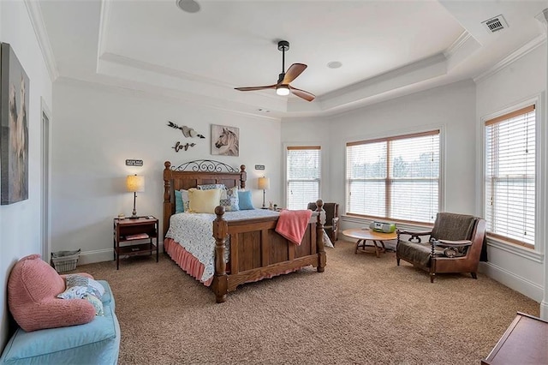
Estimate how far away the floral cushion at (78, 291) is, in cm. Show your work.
Endpoints: (58, 294), (103, 314)
True size ≈ 35.7 cm
Size in pixels = √((103 - 58)² + (314 - 294)²) = 49 px
Focal length ≈ 270 px
Depth = focal length × true size / size in pixels = 270 × 35.7 / 49 = 196.7 cm
